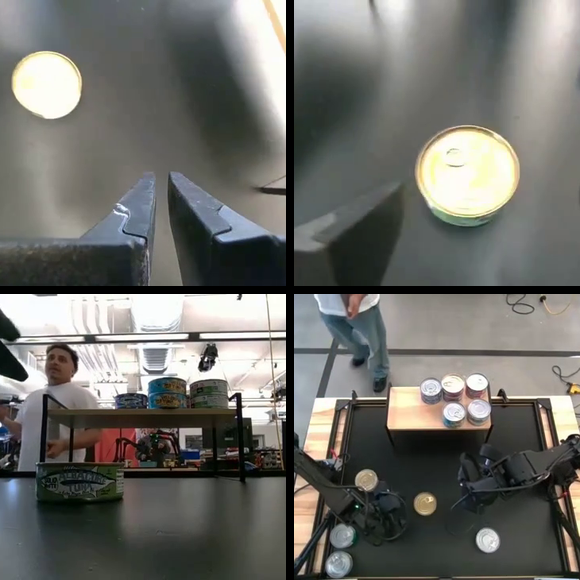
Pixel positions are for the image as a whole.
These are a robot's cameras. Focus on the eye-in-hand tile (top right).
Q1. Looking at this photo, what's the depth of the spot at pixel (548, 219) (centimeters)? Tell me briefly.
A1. The distance between the lens and the spot at pixel (548, 219) is 21.9 cm.

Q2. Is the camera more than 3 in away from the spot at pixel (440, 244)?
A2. Yes

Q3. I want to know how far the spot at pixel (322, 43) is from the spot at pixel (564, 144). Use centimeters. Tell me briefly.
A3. The distance from the spot at pixel (322, 43) to the spot at pixel (564, 144) is 33.4 cm.

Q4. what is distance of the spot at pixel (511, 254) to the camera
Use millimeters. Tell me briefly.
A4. The spot at pixel (511, 254) has a depth from the camera of 207 mm.

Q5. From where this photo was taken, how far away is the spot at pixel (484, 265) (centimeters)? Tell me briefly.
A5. The spot at pixel (484, 265) has a depth from the camera of 20.5 cm.

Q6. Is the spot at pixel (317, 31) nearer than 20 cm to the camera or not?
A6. No

